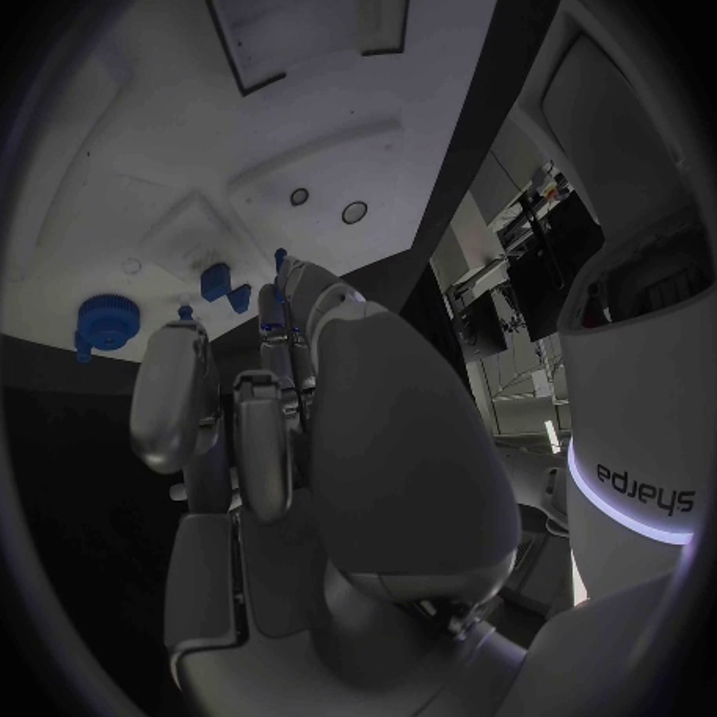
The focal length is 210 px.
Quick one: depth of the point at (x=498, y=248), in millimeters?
1285 mm.
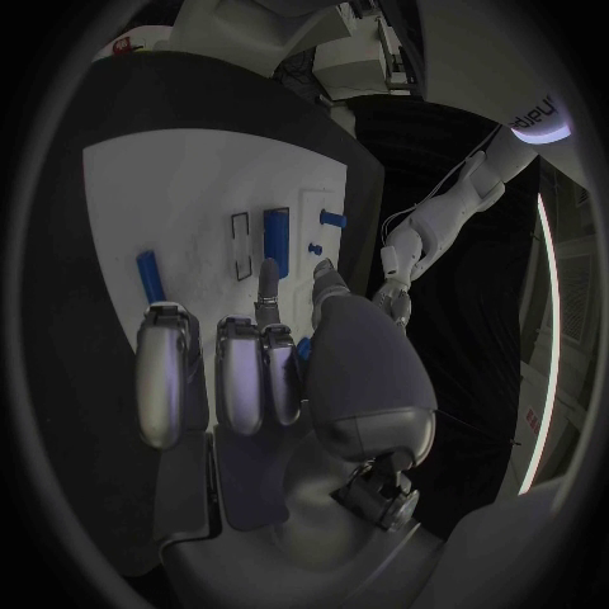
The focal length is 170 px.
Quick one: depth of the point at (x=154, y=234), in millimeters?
100 mm.
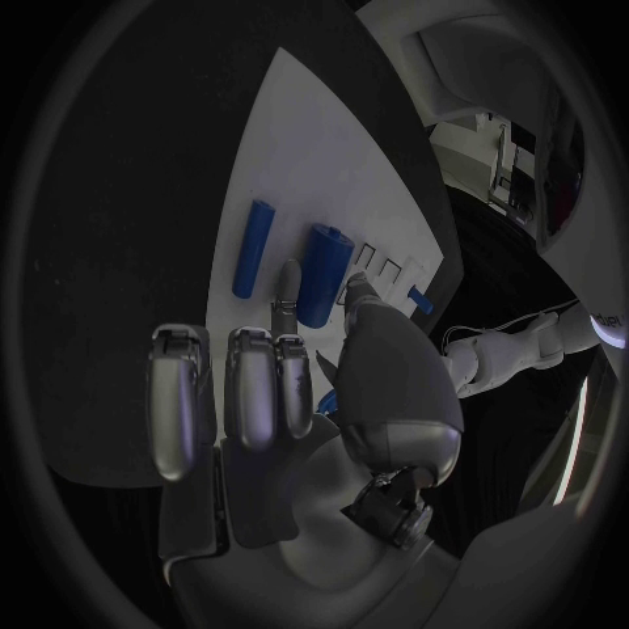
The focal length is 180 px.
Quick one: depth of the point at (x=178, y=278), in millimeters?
94 mm.
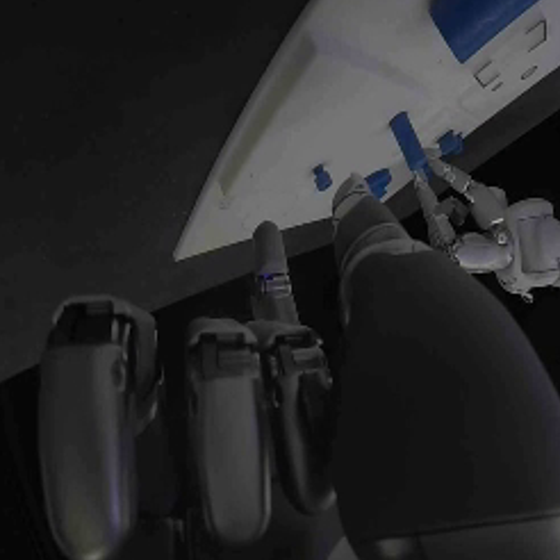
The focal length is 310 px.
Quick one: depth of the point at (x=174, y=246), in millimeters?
264 mm.
